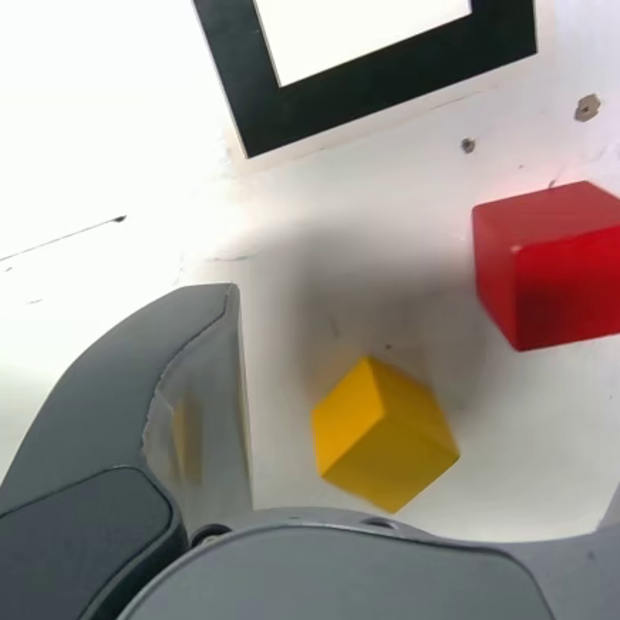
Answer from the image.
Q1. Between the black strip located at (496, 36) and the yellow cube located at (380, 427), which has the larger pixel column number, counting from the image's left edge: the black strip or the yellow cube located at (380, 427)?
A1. the black strip

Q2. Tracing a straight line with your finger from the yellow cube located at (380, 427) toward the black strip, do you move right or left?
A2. right

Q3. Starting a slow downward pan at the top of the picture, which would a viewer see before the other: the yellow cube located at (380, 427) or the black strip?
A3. the black strip

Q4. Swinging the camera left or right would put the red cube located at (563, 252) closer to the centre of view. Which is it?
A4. right

